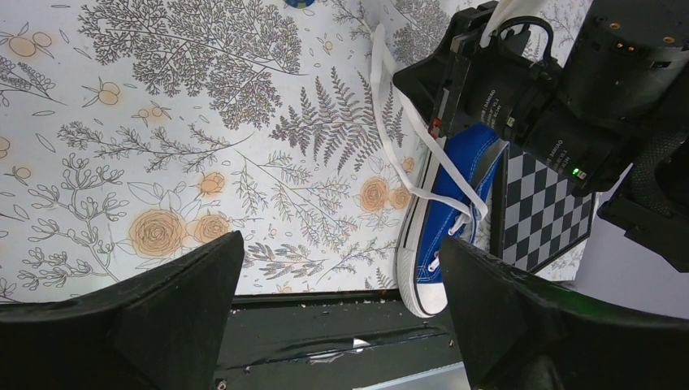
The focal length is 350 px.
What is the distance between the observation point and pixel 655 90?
17.3 centimetres

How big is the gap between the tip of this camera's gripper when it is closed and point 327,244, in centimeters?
22.1

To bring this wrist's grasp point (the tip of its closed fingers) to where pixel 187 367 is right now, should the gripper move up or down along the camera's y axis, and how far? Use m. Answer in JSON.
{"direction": "down", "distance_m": 0.029}

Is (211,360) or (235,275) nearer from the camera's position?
(211,360)

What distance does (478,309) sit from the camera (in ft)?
0.351

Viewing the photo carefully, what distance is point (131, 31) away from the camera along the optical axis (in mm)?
234

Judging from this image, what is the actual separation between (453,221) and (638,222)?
211mm

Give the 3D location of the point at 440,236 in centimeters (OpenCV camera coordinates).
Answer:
(11.1, 4.5, 41.0)

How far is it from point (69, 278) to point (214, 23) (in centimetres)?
21.3

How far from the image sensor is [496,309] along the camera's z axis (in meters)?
0.094

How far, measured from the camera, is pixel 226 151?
0.288 metres

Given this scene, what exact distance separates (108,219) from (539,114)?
0.316m

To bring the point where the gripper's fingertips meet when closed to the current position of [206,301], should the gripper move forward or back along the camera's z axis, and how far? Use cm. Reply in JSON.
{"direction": "back", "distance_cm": 3.8}

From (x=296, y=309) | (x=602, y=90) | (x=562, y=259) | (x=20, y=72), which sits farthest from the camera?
(x=562, y=259)

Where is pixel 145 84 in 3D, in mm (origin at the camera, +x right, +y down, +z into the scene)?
(-143, -81, 246)

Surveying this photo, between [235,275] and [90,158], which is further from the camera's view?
[90,158]

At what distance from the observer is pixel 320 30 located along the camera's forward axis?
0.310 meters

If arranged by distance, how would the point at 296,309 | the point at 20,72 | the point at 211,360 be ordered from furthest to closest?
the point at 296,309 → the point at 20,72 → the point at 211,360

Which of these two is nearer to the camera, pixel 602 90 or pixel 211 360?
pixel 211 360

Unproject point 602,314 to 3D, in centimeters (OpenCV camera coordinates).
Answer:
(4.9, 2.2, 6.5)

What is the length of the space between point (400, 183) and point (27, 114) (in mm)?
327

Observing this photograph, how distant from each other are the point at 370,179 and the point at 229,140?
6.13 inches

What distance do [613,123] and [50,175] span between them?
34.8 centimetres

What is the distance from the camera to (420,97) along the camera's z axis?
334mm

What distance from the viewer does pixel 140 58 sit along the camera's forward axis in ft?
0.789

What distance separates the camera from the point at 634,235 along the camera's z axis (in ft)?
0.691

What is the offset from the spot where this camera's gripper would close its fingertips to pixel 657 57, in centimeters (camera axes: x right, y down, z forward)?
(14.5, -8.4, 0.9)
